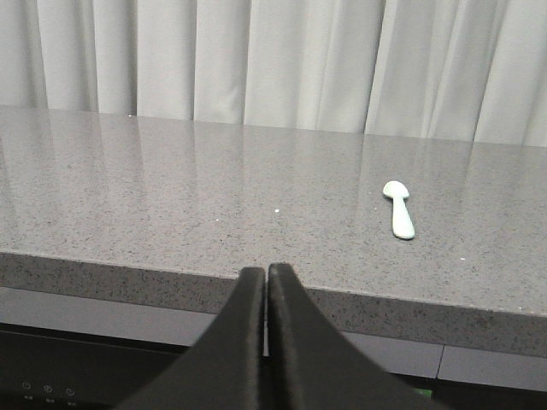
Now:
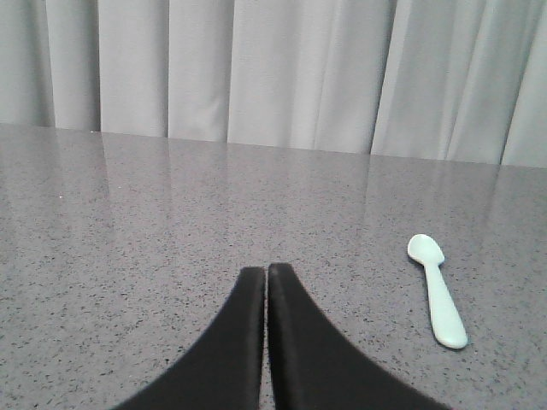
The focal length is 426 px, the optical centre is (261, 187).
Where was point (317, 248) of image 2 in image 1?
[317, 190]
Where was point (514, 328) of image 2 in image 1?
[450, 231]
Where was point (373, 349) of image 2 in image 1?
[352, 238]
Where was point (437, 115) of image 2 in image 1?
[419, 101]
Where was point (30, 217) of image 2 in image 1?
[104, 170]
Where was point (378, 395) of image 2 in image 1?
on the gripper
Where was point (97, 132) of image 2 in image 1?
[134, 116]
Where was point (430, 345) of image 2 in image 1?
[390, 237]
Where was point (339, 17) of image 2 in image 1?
[337, 19]
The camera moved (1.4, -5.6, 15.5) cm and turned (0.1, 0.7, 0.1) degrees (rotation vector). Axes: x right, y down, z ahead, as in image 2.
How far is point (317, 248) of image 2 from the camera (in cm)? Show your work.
Match in image 1: (317, 190)
Lens distortion: small
Corrected for the turn = (317, 190) rotated by (-0.1, -0.7, -0.1) degrees = (312, 191)
Shift in y = 191 - 248 = -57 px
Pixels from centre = 191 - 187 = 4 px
Depth = (focal length * move down - pixels from centre * move ahead) / shift = (426 * (-5.6) - 4 * 15.5) / (-57) = (-2385.6 - 62) / (-57) = -2447.6 / (-57) = 42.9 cm
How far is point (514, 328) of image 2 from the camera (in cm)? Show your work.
Match in image 1: (450, 231)
Lens distortion: small
Corrected for the turn = (450, 231) rotated by (-0.1, -0.7, -0.1) degrees = (444, 231)
Shift in y = 231 - 328 = -97 px
Pixels from centre = 231 - 187 = 44 px
Depth = (focal length * move down - pixels from centre * move ahead) / shift = (426 * (-5.6) - 44 * 15.5) / (-97) = (-2385.6 - 682) / (-97) = -3067.6 / (-97) = 31.6 cm
